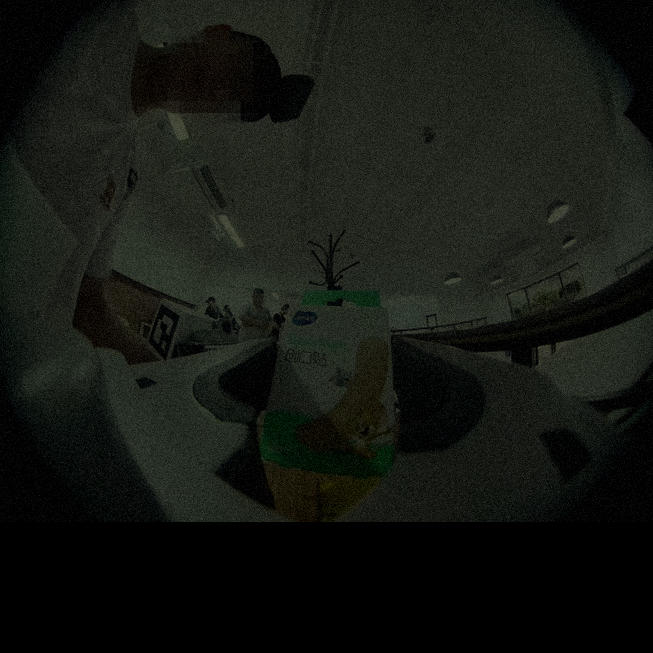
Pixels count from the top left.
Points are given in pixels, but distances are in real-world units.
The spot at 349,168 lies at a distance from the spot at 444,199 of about 2.67m.
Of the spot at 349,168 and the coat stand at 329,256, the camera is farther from the spot at 349,168.
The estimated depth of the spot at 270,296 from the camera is 5.37m.
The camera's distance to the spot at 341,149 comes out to 2.52m.
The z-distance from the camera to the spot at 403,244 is 5.16m.
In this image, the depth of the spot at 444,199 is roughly 3.33m.
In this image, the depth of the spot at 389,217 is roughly 4.13m.
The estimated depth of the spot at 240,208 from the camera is 3.55m.
